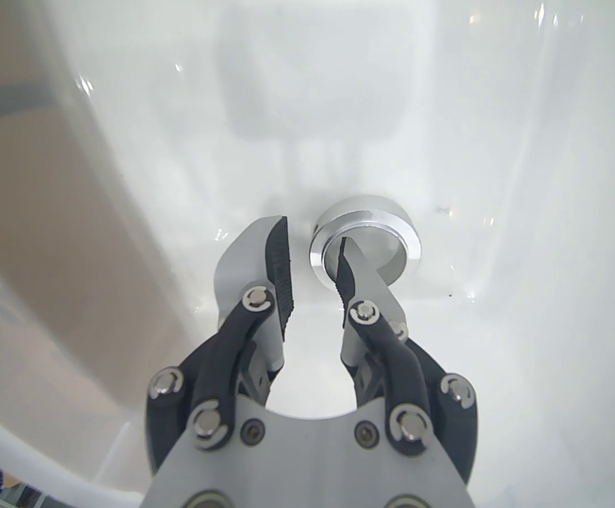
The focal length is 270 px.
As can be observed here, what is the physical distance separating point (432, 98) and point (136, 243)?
0.15 meters

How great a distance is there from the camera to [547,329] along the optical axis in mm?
115

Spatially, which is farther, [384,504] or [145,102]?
[145,102]

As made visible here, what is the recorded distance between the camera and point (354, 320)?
0.09 meters

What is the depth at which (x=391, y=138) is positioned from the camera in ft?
0.34

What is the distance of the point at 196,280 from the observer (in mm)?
153

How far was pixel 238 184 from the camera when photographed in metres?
0.12

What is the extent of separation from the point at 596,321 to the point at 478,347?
0.06m

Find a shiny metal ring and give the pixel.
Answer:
[391,218]

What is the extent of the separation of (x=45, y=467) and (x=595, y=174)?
0.785ft

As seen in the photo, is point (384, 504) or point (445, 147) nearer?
point (384, 504)

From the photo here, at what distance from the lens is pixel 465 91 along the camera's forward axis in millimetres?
92

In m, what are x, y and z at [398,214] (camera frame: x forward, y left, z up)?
(0.110, -0.038, 0.016)

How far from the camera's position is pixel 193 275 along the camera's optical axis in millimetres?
151

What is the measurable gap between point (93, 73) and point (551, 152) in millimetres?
183

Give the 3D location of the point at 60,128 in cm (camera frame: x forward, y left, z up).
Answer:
(10.0, 9.9, 5.0)

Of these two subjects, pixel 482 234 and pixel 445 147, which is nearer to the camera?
pixel 445 147

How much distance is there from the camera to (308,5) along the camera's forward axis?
8.2cm
